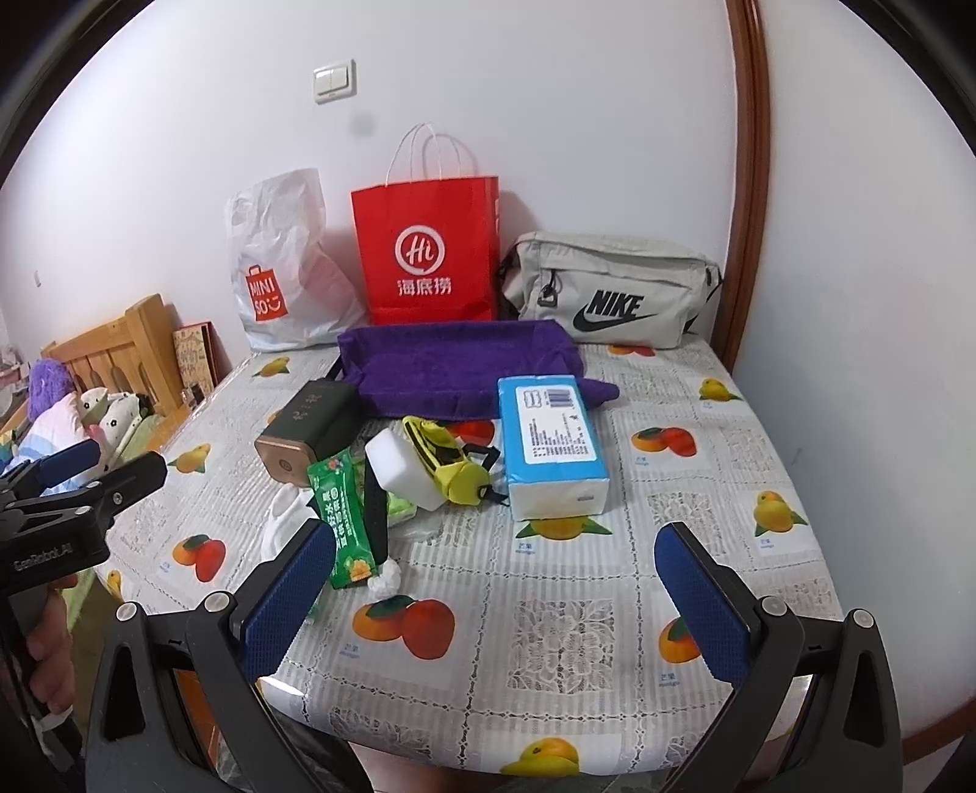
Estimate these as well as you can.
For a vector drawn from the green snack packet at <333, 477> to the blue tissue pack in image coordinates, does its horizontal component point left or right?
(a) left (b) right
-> b
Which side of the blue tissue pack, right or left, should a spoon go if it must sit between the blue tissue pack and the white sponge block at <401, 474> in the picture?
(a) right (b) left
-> b
